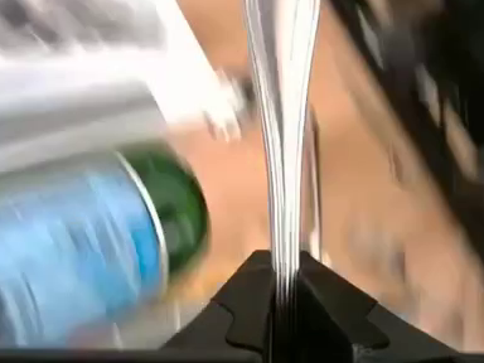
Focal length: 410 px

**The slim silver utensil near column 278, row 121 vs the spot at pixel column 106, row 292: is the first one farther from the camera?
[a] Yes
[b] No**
[b]

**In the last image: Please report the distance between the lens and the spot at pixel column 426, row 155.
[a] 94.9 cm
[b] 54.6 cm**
[b]

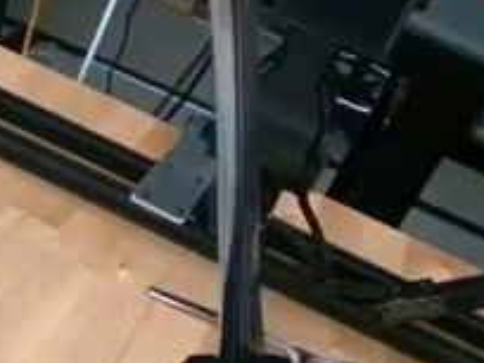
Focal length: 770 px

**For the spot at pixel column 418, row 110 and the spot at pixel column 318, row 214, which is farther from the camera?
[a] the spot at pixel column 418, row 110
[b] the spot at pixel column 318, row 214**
[a]

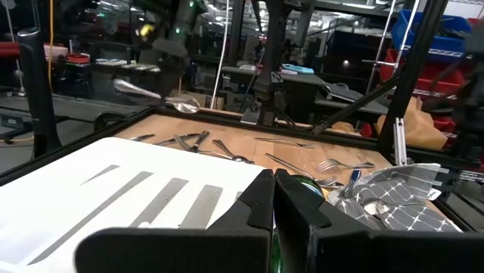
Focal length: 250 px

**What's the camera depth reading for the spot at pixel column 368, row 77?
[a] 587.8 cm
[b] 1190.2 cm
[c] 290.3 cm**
[c]

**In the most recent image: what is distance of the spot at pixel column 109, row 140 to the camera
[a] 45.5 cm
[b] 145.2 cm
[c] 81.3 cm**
[a]

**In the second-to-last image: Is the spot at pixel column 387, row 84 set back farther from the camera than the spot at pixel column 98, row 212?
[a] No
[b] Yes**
[b]

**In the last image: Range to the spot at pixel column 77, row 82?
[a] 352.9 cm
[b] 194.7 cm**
[a]

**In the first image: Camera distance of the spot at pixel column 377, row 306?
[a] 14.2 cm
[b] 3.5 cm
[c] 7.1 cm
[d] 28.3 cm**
[c]

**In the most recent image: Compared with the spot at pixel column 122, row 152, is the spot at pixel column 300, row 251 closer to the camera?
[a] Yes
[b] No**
[a]

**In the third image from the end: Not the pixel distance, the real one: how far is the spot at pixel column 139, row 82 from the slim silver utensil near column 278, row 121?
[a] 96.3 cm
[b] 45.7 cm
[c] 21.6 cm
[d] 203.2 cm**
[c]

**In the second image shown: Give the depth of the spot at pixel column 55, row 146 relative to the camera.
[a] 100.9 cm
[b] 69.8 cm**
[b]

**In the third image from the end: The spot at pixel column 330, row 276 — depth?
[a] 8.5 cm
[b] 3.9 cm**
[a]

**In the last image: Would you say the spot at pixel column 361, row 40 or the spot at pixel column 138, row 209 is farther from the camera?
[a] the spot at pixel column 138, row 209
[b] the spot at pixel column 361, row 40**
[b]

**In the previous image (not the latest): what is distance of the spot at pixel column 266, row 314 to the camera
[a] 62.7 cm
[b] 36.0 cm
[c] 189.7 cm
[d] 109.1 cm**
[a]

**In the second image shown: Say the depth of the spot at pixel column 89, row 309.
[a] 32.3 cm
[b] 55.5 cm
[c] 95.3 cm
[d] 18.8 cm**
[b]

